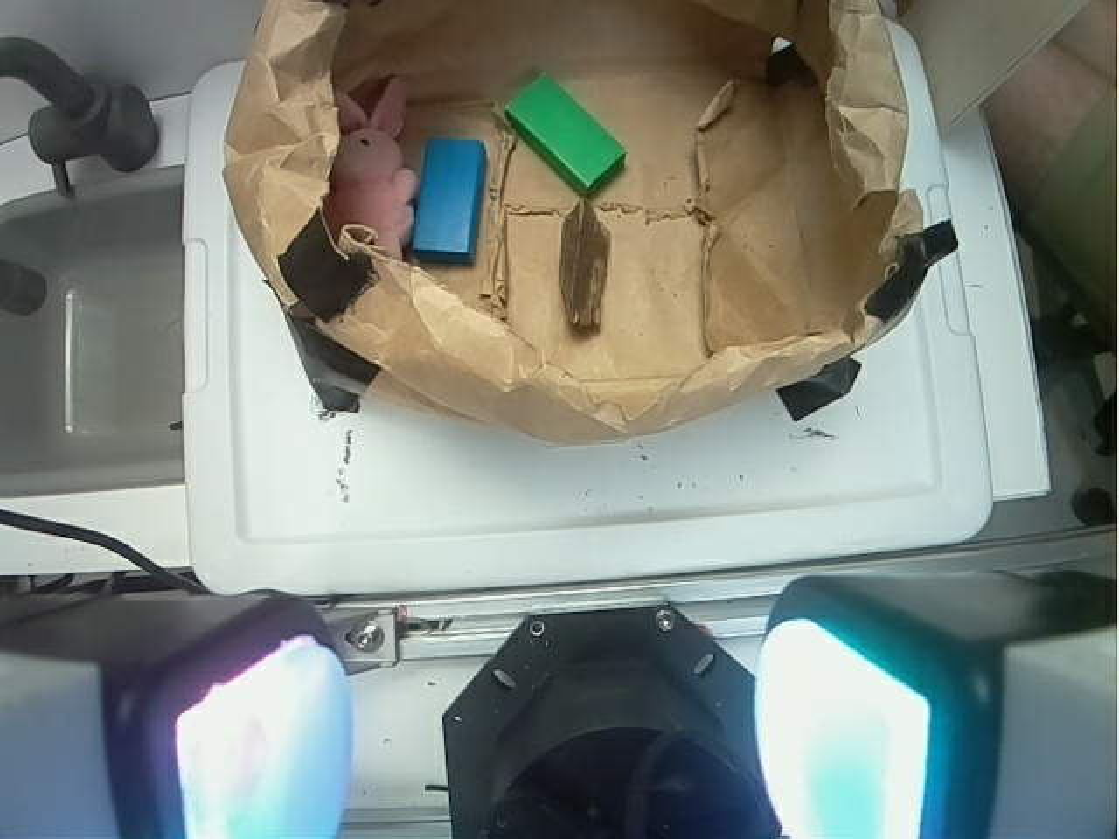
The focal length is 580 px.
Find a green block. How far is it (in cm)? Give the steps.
Location: (563, 131)
Endpoints: (521, 91), (607, 177)
Apparent size = √((607 - 521)² + (177 - 91)²) = 122 px
True size ≈ 6.4 cm
Distance = focal length · true size / apparent size = 580 · 6.4 / 122 = 30.4 cm
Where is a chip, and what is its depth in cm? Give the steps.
Location: (581, 266)
Endpoints: (584, 200), (584, 332)
Apparent size = 332 - 200 = 132 px
True size ≈ 7.0 cm
Distance = focal length · true size / apparent size = 580 · 7.0 / 132 = 30.8 cm
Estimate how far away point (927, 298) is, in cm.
29.2
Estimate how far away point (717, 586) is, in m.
0.280
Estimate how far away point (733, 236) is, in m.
0.297
